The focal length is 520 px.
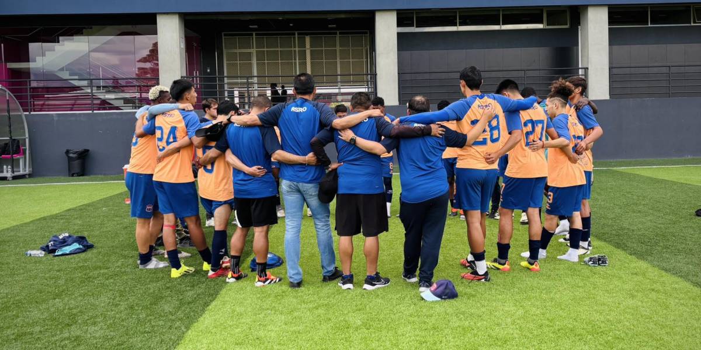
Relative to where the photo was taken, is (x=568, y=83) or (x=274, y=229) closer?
(x=568, y=83)

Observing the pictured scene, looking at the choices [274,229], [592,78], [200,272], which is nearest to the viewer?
[200,272]

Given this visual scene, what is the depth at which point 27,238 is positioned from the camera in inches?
302

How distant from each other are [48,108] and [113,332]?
1803cm

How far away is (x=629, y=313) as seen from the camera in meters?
4.14

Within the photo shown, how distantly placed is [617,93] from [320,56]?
11.6 m

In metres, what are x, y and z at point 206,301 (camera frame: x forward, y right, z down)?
(4.71, -1.31, 1.15)

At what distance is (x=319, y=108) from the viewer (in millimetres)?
4879

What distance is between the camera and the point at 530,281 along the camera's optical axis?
5.07 m

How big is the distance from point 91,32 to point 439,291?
19206 mm

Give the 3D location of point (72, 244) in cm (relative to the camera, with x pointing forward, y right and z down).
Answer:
(680, -366, 91)

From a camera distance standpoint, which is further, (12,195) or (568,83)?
(12,195)

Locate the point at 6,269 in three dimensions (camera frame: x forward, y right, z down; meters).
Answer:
(5.98, -3.98, 1.10)

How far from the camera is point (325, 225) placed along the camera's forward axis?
5059 mm

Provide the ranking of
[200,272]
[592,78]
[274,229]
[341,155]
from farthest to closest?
[592,78]
[274,229]
[200,272]
[341,155]

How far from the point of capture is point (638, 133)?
17.6 metres

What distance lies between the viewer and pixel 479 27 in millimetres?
19875

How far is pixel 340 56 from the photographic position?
68.5 ft

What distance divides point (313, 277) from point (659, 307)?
10.4ft

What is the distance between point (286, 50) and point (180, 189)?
53.0ft

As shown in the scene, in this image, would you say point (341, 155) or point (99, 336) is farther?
point (341, 155)

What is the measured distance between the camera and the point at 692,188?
417 inches

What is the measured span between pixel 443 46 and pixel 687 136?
9036 millimetres
